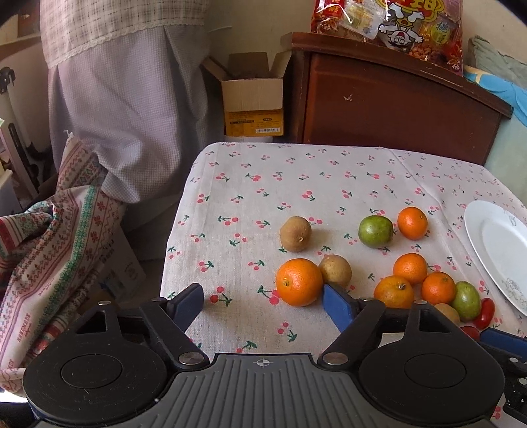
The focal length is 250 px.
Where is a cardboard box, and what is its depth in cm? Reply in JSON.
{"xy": [251, 88], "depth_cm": 43.7}
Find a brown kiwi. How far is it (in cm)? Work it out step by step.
Pixel: (295, 232)
Endpoints: (289, 251), (300, 217)
Size in pixels = sqrt((300 - 289)^2 + (251 - 217)^2) = 36 px
Physical size: about 2.8 cm
Distance = focal length * physical size / size in pixels = 250 * 2.8 / 36 = 19.4 cm
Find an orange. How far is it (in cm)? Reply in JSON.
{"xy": [299, 278], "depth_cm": 15.4}
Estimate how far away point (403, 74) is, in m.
0.289
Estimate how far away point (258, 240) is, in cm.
20.9
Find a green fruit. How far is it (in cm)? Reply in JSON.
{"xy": [375, 229], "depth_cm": 19.4}
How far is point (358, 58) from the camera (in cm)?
27.7
